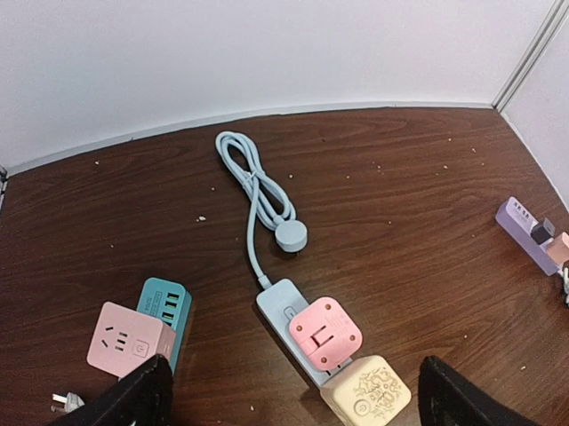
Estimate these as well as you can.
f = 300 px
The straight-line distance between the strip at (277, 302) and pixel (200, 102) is 13.4in.
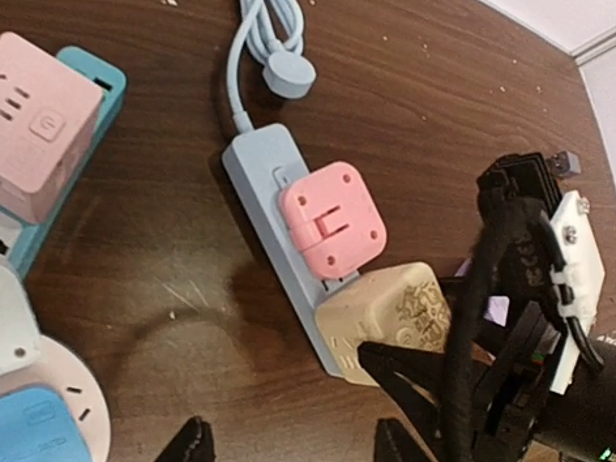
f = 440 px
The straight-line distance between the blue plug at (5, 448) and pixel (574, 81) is 35.0in.
